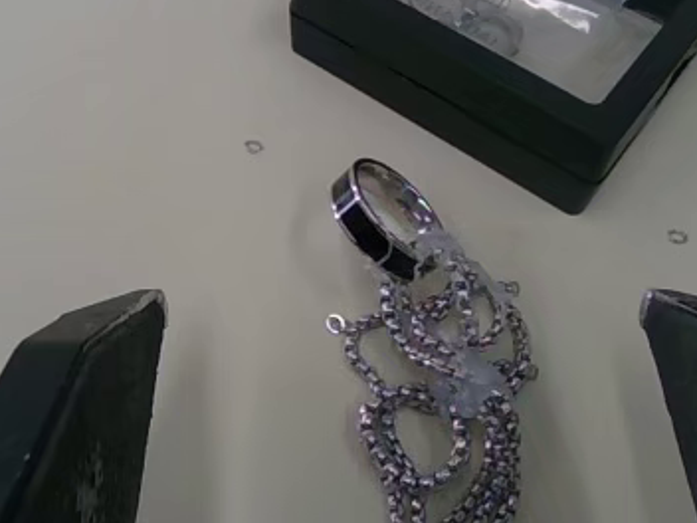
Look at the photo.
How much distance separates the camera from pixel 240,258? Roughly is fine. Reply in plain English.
Roughly 5 in from the viewpoint.
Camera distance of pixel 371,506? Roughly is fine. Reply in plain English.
Estimated at 5 in.
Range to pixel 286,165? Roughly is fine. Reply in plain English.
About 6 in from the camera.
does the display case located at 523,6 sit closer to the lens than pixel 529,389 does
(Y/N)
N
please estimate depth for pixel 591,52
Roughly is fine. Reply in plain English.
It's 6 in away.
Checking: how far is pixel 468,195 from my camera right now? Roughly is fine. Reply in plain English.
Looks like 6 in.
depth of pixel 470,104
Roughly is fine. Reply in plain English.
It's 6 in away.
